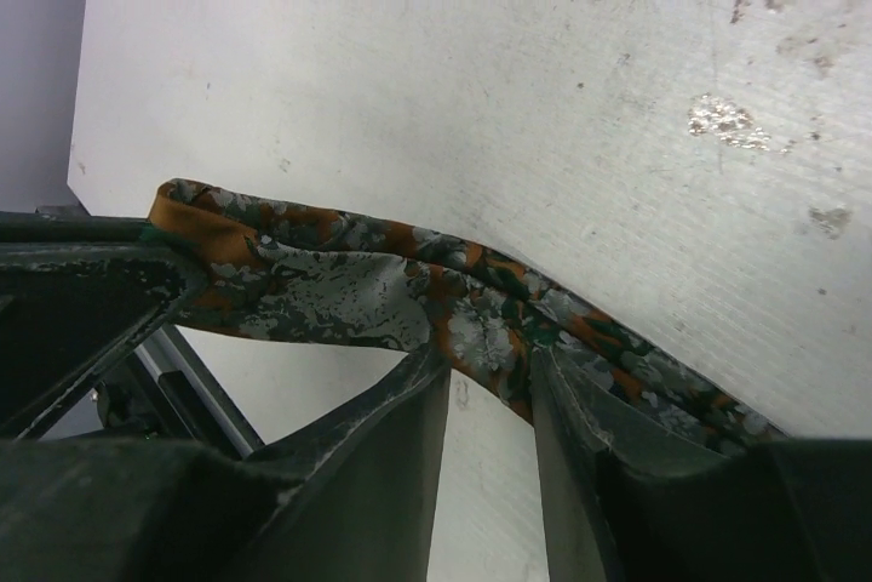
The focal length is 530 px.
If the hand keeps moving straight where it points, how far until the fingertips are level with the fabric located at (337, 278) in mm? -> 14
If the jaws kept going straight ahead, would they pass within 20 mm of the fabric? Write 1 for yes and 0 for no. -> 0
